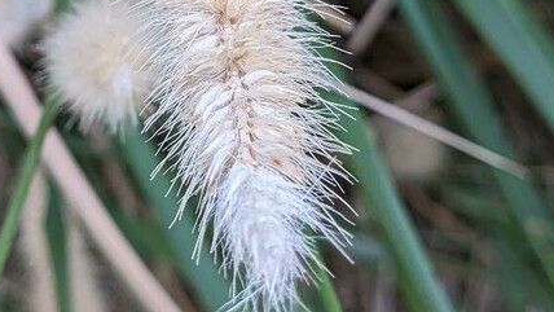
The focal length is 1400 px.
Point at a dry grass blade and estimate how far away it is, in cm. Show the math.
Location: (434, 131)
Edge pixels: (338, 86), (527, 175)
Span in the image = √((527 - 338)² + (175 - 86)²) = 209 px
Actual span ≈ 2.6 cm
Distance from the camera = focal length · actual span / span in the image = 1400 · 2.6 / 209 = 17.4 cm
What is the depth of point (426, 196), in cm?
23.3
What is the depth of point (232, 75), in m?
0.12
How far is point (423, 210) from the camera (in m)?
0.23
